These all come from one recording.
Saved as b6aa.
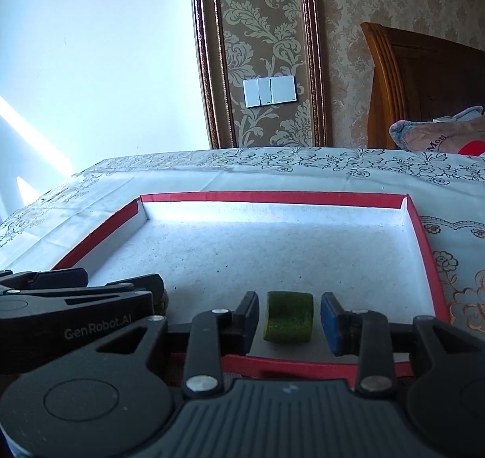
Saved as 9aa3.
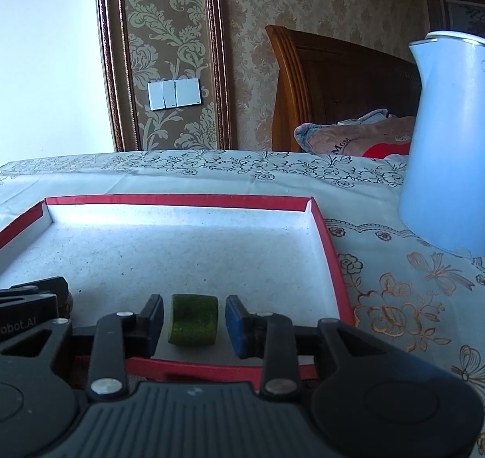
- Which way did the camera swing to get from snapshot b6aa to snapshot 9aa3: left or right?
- Right.
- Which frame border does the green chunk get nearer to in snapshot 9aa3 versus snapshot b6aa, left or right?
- Left.
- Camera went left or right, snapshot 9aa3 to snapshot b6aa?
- Left.
